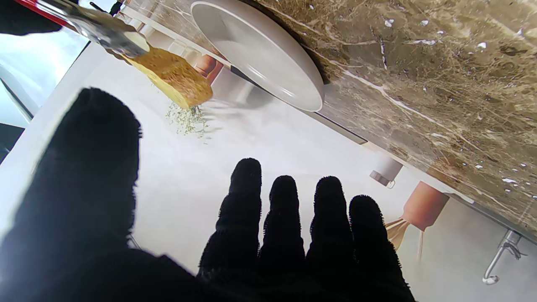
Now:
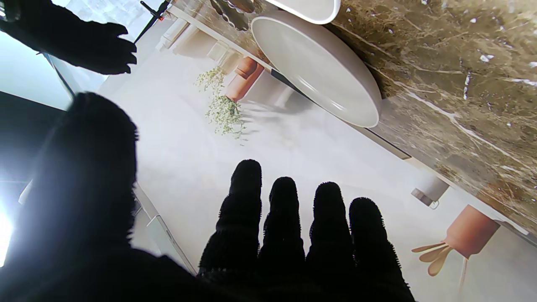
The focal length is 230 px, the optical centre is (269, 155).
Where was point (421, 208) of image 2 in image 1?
[380, 188]
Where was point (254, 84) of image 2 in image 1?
[214, 82]
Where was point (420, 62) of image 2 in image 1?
[342, 36]
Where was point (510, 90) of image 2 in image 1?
[415, 53]
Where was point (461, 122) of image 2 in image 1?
[390, 94]
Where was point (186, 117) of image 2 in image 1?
[146, 120]
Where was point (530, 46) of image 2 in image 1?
[416, 5]
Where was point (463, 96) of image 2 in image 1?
[384, 66]
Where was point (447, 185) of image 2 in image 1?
[401, 165]
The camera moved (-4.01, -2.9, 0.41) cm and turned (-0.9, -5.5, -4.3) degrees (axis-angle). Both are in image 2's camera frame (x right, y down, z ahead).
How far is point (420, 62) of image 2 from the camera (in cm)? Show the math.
In image 1: (342, 36)
Lens distortion: small
Without the rotation = (342, 36) rotated by (0.9, 5.5, 4.3) degrees = (377, 34)
Shift in x = 377 - 420 = -43 px
Pixels from centre = 377 - 269 = 108 px
Depth = (focal length * move right - pixels from centre * move ahead) / shift = (230 * (-4.01) - 108 * 0.41) / (-43) = (-922.3 - 44.28) / (-43) = -966.58 / (-43) = 22.5 cm
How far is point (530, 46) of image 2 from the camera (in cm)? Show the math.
In image 1: (416, 5)
Lens distortion: too large to triangulate
Depth ~ 13.8 cm
